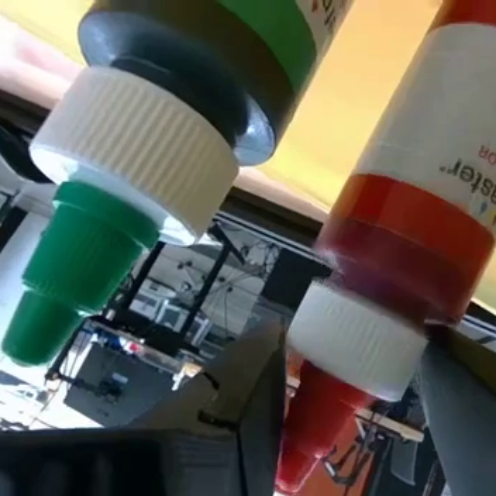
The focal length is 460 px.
If a tool sweeps the white cap @ <124, 140> rightward in the camera image, does the white cap @ <124, 140> get closer to the red squeeze bottle @ <434, 185>?
A. yes
B. no
A.
A robot reported the white cap @ <124, 140> as the more distant object compared with the red squeeze bottle @ <434, 185>. Was that report accurate?
A. no
B. yes
A.
In 'from the camera, the white cap @ <124, 140> is on the ___ of the red squeeze bottle @ <434, 185>', which option is incorrect, left or right?
A. left
B. right
B.
